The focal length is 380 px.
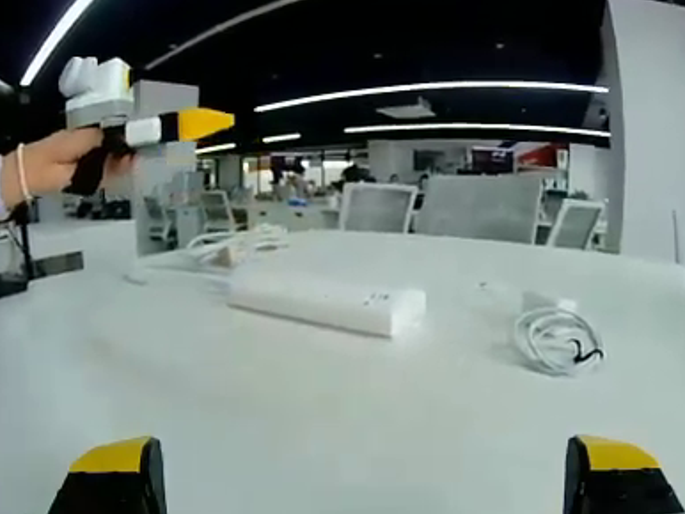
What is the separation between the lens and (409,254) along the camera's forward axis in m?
0.804

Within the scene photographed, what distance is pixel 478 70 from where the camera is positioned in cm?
375.2

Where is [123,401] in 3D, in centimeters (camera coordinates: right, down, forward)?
(-14.6, 9.2, 20.3)

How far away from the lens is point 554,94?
3791mm

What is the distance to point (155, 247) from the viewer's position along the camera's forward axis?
4.034 meters

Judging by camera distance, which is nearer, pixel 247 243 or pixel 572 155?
pixel 247 243

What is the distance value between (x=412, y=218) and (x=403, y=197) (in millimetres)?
131

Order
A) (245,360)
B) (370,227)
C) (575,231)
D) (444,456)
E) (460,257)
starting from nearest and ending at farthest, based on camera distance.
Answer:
1. (444,456)
2. (245,360)
3. (460,257)
4. (575,231)
5. (370,227)

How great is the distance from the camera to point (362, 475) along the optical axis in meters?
0.153

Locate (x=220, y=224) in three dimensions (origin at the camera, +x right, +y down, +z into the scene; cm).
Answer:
(-118.6, -32.9, 351.9)

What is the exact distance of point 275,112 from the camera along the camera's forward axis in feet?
15.432

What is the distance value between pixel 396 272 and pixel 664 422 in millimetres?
469

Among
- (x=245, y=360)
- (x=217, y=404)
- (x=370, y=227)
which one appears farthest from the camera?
(x=370, y=227)

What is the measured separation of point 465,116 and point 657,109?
2.789 meters

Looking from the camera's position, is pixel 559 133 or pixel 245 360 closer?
pixel 245 360

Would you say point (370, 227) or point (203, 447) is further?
point (370, 227)

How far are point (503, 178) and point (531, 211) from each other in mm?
162

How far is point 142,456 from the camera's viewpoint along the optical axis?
0.082 m

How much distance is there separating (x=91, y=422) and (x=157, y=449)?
0.136 meters

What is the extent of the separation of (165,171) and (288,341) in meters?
4.456

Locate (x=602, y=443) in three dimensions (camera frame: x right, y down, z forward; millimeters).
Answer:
(75, 54, 80)

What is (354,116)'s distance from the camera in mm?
4591

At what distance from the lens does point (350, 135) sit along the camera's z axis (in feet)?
15.367
